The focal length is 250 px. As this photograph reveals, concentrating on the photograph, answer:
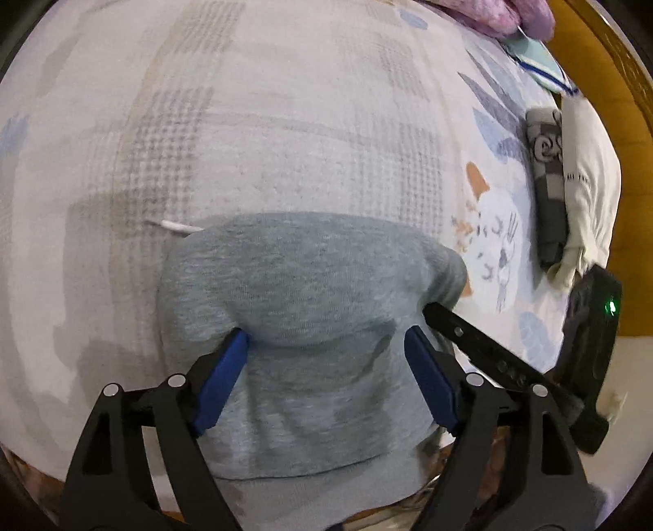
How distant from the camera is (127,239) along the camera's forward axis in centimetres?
12.6

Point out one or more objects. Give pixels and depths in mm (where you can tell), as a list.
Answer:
- cream folded garment (588, 176)
- white patterned bed blanket (286, 123): 168 mm
- folded grey fleece sweatshirt (310, 311): 138 mm
- grey checked folded garment (549, 184)

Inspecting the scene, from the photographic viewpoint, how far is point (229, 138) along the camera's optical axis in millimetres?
153

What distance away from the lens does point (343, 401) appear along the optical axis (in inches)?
6.13

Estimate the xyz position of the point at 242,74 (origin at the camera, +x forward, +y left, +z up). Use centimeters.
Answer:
(15.3, 7.3, 15.8)

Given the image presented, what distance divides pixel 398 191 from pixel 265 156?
0.376 ft

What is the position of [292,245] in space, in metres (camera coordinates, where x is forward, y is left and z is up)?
(0.135, 0.021, 0.010)

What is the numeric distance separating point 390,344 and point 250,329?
95 mm

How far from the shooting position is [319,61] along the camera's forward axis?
17.9 centimetres

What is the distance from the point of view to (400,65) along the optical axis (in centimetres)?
21.7

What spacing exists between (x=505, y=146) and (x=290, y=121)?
13.90 inches

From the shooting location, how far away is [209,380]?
0.077 meters

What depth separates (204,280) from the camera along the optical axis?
12.5 centimetres

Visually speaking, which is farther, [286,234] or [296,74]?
[296,74]

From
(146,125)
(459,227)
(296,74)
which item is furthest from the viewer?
(459,227)

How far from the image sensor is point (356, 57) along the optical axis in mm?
195

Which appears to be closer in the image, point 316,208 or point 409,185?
point 316,208

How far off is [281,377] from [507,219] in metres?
0.339
